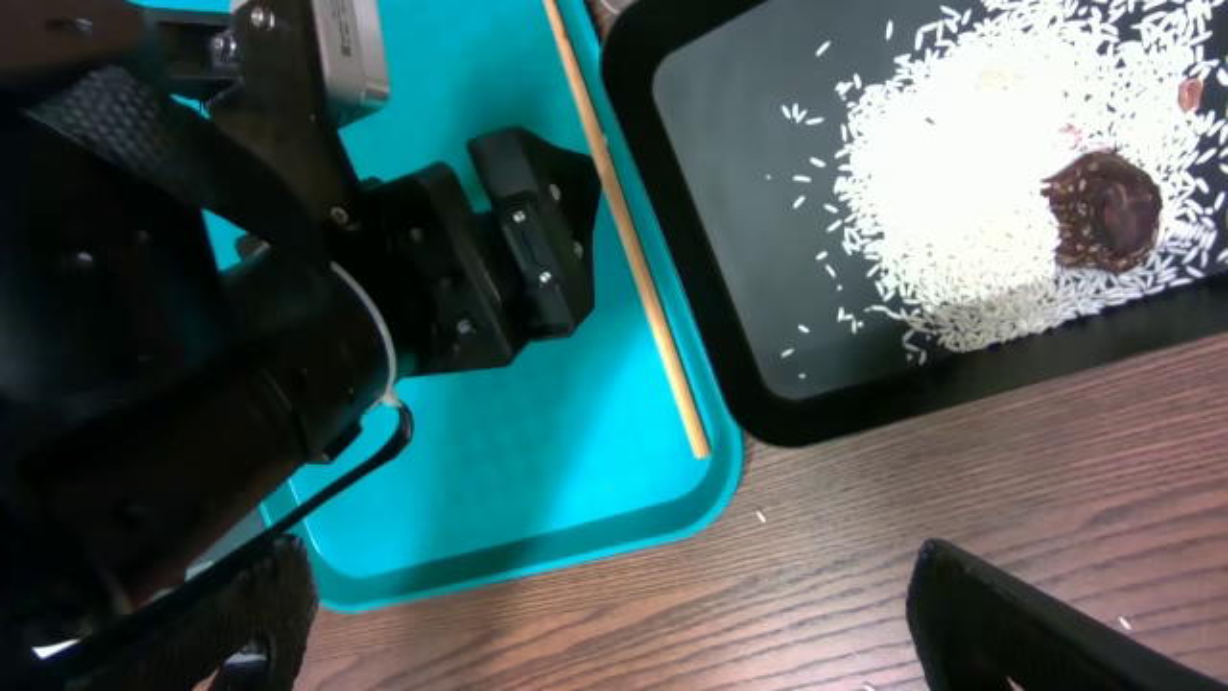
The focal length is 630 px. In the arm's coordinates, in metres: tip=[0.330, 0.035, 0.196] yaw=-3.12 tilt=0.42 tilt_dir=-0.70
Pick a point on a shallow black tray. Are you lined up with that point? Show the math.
Shallow black tray: at (770, 415)
Spot straight below the gripper: (752, 355)
Offset right in the picture: about 0.009 m
Offset up in the picture: about -0.026 m
Picture right, in the arm's axes = (cos(yaw), sin(yaw)) = (cos(-3.12), sin(-3.12)) = (-1.000, -0.022)
Picture up, in the arm's axes = (-sin(yaw), cos(yaw)) = (0.022, -1.000)
Move = offset right * picture right + offset up * picture up = 0.009 * (-1.000, -0.022) + (-0.026) * (0.022, -1.000) = (-0.010, 0.026) m
New position = tip + move = (0.330, 0.035) + (-0.010, 0.026) = (0.320, 0.061) m
Length of the move = sqrt((-0.010)^2 + 0.026^2) = 0.028 m
Lined up (within 0.02 m)? 0.028 >= 0.02, so no
